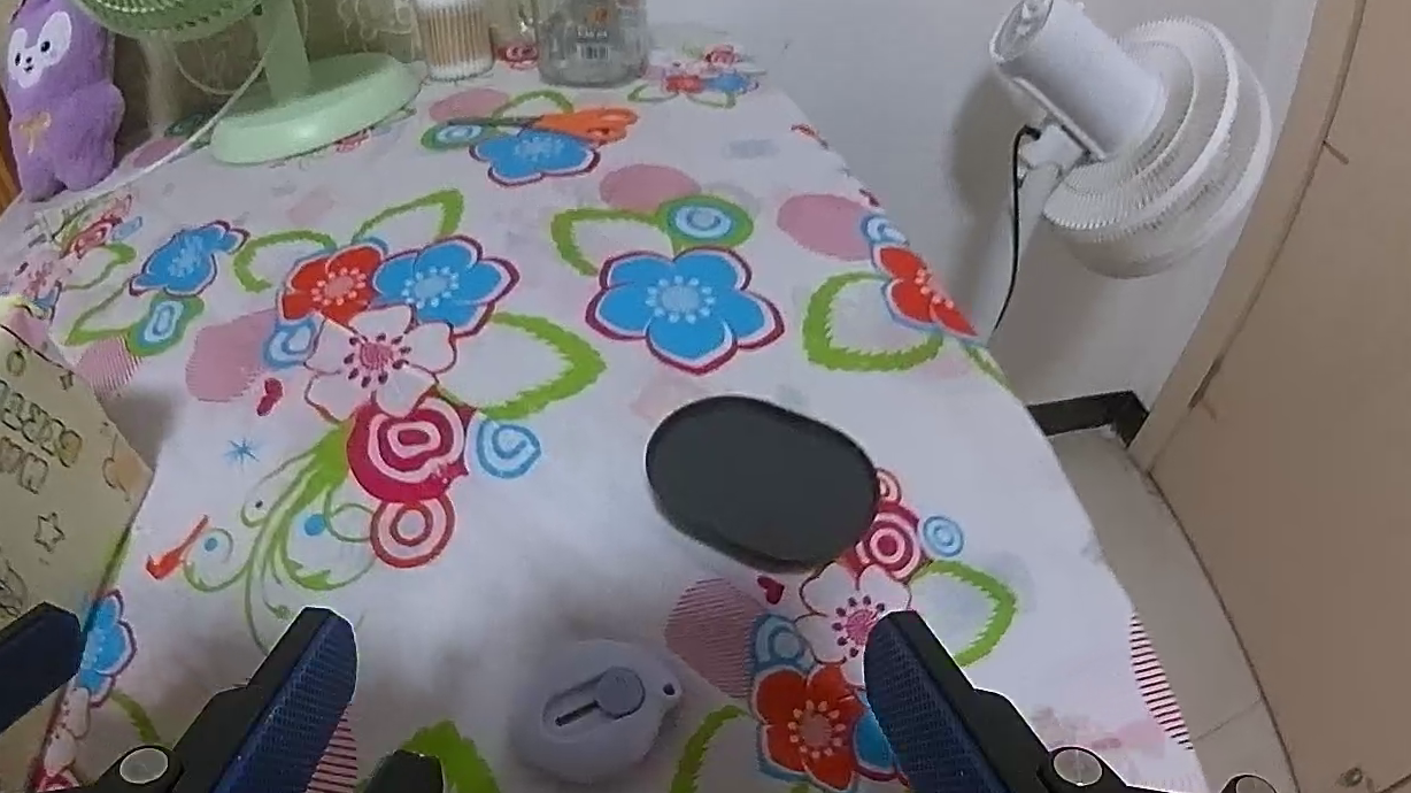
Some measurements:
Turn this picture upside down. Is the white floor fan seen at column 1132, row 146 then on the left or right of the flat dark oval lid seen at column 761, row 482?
Left
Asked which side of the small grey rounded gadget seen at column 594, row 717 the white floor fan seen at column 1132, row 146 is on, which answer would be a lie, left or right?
Left
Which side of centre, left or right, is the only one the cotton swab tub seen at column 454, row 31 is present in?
Left
